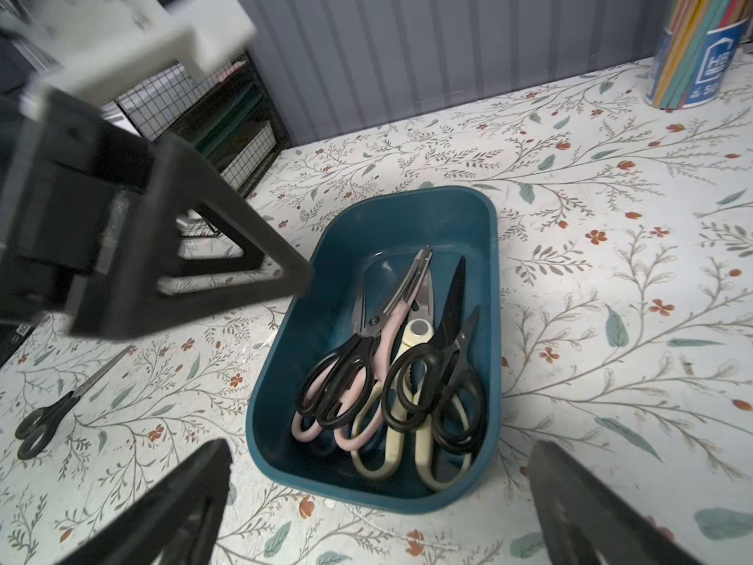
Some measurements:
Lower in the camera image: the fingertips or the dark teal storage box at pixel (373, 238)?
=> the fingertips
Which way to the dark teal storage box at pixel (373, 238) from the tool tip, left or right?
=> left
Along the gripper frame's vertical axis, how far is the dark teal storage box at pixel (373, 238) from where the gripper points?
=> down: 3.4 cm
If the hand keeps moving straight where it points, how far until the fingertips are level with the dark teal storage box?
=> about 27.2 cm
